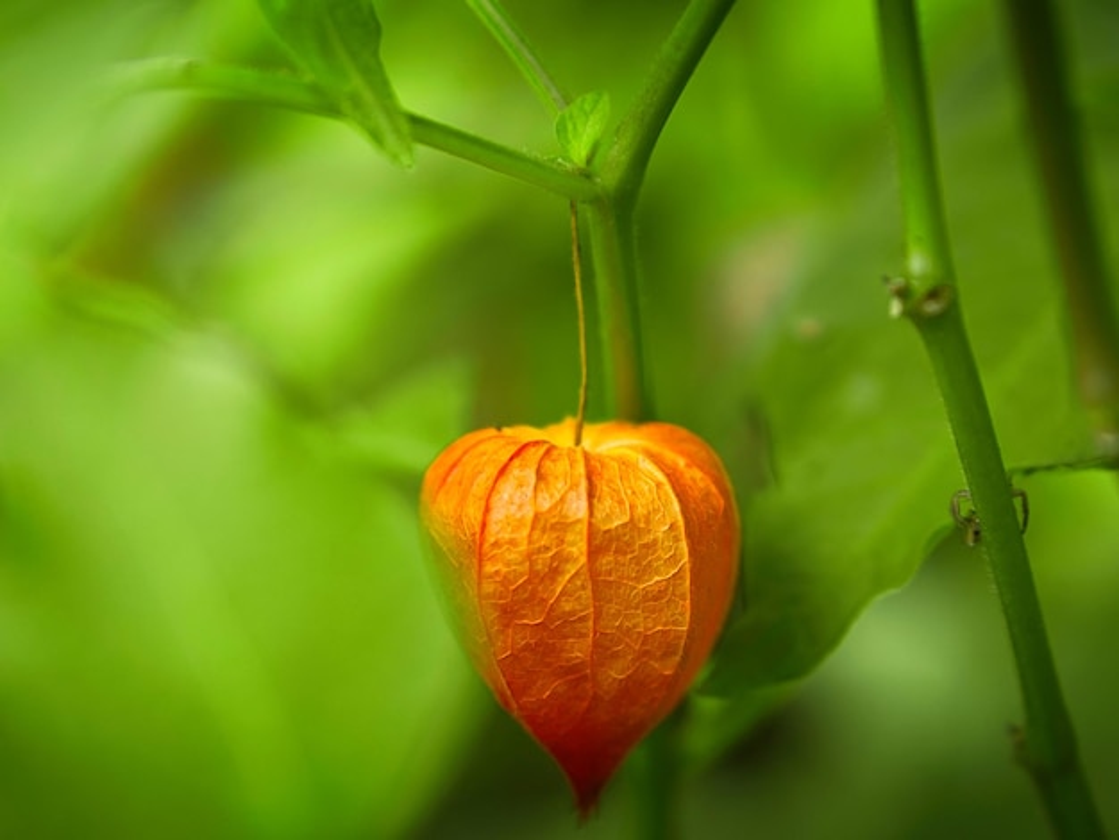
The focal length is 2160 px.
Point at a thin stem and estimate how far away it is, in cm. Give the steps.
Location: (322, 108)
Edge pixels: (118, 68), (601, 190)
Size in pixels = √((601 − 118)² + (190 − 68)²) = 498 px
Actual size ≈ 6.3 cm
Distance from the camera = focal length × actual size / size in pixels = 2160 × 6.3 / 498 = 27.3 cm
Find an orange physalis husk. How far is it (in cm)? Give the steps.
Location: (585, 578)
Edge pixels: (560, 424), (592, 806)
Size in pixels = √((592 − 560)² + (806 − 424)²) = 383 px
Actual size ≈ 4.7 cm
Distance from the camera = focal length × actual size / size in pixels = 2160 × 4.7 / 383 = 26.5 cm
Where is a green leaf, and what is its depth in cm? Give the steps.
Location: (885, 411)
Edge pixels: (740, 690), (1019, 138)
Size in pixels = √((1019 − 740)² + (690 − 138)²) = 619 px
Actual size ≈ 9.9 cm
Distance from the camera = focal length × actual size / size in pixels = 2160 × 9.9 / 619 = 34.5 cm
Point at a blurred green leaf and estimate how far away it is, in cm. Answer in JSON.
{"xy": [583, 126], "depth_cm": 26.6}
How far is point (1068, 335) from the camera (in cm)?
35.0
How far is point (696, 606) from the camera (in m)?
0.268
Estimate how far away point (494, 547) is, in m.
0.265
